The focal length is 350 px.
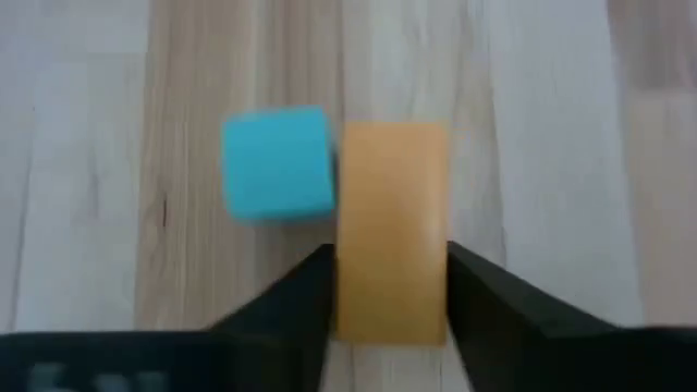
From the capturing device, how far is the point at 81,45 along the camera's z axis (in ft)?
0.45

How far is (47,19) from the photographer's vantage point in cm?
14.0

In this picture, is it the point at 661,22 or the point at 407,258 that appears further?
the point at 661,22

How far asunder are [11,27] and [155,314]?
12.9cm

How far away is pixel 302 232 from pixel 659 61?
0.14 m

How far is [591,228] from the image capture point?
4.69 inches

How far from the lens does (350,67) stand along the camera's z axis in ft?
0.43

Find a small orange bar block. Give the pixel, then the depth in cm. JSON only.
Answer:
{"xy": [393, 228], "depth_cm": 9.2}

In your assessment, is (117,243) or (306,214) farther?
(117,243)

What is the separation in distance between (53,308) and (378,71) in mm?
146

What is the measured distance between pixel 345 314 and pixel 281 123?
5.4 cm

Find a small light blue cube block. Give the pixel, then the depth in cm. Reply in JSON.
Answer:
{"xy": [279, 163], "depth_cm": 9.6}

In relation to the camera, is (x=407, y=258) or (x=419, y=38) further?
(x=419, y=38)

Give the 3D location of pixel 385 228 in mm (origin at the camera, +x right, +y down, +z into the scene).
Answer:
(8, 7, 93)

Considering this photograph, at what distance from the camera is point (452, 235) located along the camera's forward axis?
121 millimetres

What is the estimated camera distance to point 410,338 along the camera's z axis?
89 mm

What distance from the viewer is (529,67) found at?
12.7 cm

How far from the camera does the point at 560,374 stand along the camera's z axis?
1.93 inches

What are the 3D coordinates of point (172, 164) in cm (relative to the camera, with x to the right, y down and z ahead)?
(-6.7, -1.3, 13.0)
